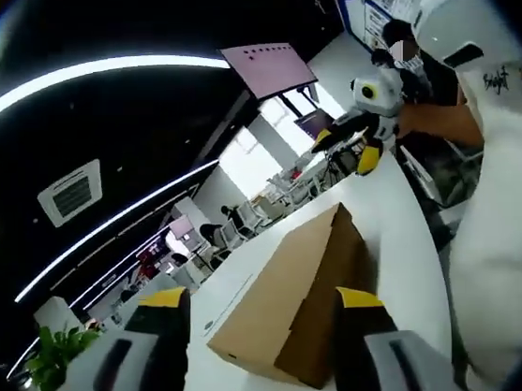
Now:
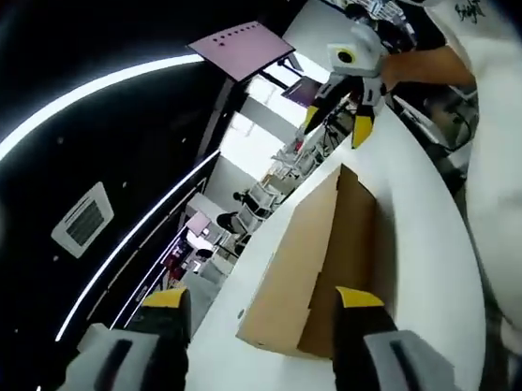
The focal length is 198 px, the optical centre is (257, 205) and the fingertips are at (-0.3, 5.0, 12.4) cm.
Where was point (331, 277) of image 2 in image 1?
[314, 305]
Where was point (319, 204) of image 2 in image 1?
[310, 236]
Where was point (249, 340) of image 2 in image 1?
[220, 350]
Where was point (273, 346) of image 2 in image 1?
[246, 360]
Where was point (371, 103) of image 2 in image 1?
[382, 138]
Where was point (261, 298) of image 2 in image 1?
[239, 313]
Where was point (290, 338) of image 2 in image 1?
[267, 354]
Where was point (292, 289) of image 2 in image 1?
[274, 310]
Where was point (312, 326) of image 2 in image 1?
[291, 347]
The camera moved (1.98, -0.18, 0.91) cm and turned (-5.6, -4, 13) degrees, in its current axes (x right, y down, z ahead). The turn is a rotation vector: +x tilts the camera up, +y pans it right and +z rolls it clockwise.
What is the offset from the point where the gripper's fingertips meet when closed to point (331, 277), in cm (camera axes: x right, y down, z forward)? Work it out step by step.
Match in image 1: (314, 305)
Lens distortion: too large to triangulate
Estimated depth ≈ 18.8 cm
Right of the camera ≈ 7.8 cm
Down from the camera ≈ 7.6 cm
Offset = (right, down, depth) − fingertips = (7.8, 7.6, 18.8) − (-0.3, 5.0, 12.4) = (8.1, 2.6, 6.4) cm
Would the fingertips close on that exact spot? no
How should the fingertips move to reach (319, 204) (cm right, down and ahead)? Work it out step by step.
Match in image 1: (310, 236)
Lens distortion: small
With the camera's turn undone = (310, 236) rotated by (5.6, 4, -13) degrees = (328, 203)
Disparity in x = 328 − 319 = 9 px, too small to triangulate
Estimated depth ≈ 31.8 cm
Right of the camera ≈ 10.3 cm
Down from the camera ≈ -0.2 cm
Offset = (right, down, depth) − fingertips = (10.3, -0.2, 31.8) − (-0.3, 5.0, 12.4) = (10.6, -5.2, 19.4) cm
Would the fingertips close on that exact spot? no
